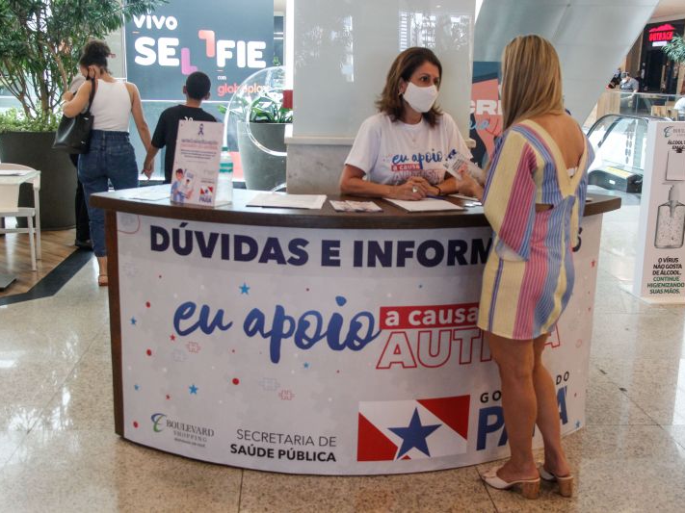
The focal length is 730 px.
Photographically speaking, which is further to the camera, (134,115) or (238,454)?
(134,115)

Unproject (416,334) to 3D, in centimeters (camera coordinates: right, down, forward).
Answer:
(27, 28, 264)

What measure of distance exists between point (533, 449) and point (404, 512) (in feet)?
2.48

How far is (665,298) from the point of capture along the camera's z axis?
5226mm

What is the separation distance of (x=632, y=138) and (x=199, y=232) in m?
9.01

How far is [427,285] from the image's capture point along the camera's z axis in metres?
2.61

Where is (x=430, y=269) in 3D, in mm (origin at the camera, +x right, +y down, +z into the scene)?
(314, 48, 2609)

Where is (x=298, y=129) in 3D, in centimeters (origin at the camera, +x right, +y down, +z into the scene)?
(-23, -65, 374)

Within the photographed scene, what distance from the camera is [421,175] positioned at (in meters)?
3.27

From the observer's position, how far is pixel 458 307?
2663 mm

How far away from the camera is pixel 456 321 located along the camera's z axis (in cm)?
267

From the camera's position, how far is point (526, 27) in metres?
9.19

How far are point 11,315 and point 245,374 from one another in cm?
256

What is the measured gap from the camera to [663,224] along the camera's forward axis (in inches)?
202

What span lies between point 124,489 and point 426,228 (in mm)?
1412

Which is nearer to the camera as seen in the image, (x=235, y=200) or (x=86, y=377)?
(x=235, y=200)

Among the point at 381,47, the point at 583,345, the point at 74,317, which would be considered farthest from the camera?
the point at 74,317

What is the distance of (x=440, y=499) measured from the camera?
257cm

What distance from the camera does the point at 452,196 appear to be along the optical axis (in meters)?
3.12

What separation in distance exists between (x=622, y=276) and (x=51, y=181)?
5.21 metres

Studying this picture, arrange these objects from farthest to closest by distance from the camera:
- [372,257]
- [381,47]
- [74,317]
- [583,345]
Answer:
1. [74,317]
2. [381,47]
3. [583,345]
4. [372,257]

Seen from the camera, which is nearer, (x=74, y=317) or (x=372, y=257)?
(x=372, y=257)

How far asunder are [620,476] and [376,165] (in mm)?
1610
